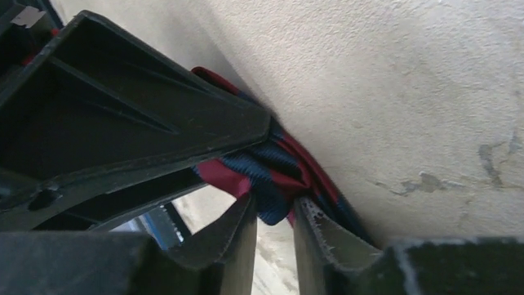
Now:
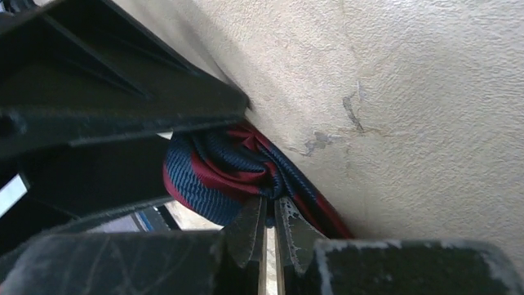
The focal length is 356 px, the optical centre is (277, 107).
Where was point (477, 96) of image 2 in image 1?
out of view
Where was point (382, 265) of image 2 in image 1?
on the gripper
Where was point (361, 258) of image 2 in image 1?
on the gripper
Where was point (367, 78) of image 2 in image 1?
out of view
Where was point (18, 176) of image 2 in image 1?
hidden
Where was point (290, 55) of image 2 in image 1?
[410, 85]
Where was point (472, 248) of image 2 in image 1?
on the gripper
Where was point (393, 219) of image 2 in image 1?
hidden
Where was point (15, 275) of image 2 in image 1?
on the gripper
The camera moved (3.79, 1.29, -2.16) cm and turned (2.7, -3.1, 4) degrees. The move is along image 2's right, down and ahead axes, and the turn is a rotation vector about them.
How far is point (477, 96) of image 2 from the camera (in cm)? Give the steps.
Same point in image 1: out of view, so can't triangulate
Estimated depth ≈ 7.8 cm
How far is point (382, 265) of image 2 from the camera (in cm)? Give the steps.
Same point in image 1: it moves with the camera, so can't triangulate
Estimated depth ≈ 3.2 cm
